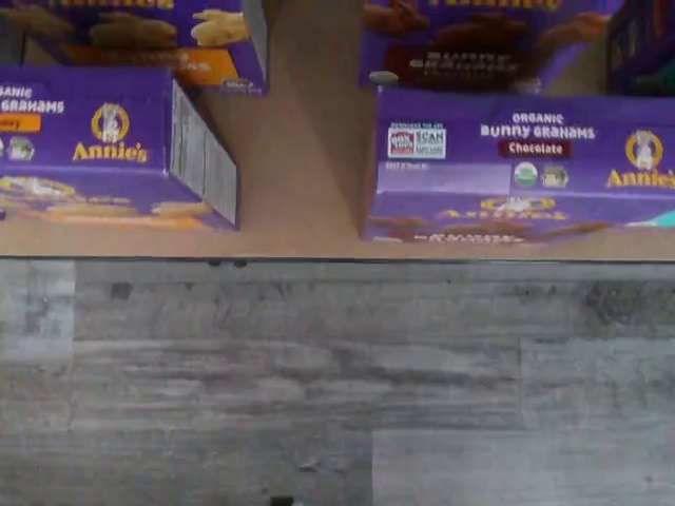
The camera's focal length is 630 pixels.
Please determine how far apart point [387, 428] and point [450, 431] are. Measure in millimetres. 53
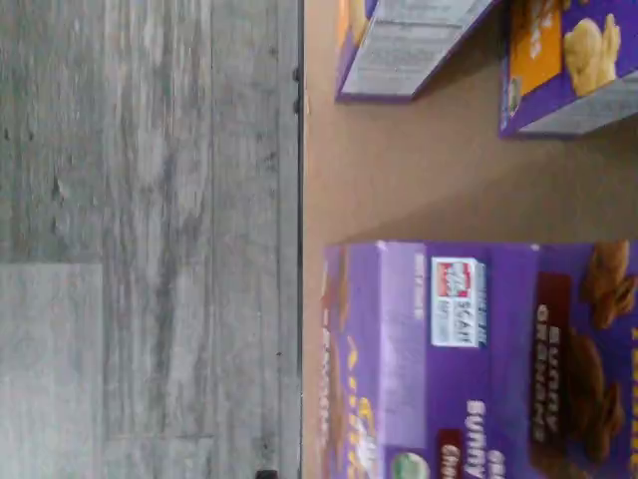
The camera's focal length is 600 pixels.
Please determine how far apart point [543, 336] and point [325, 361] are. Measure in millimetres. 116
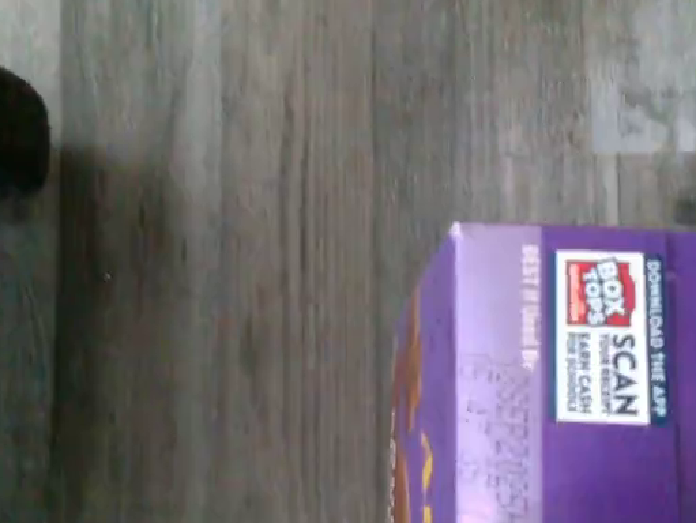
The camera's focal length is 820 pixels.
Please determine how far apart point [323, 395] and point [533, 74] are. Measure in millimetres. 249
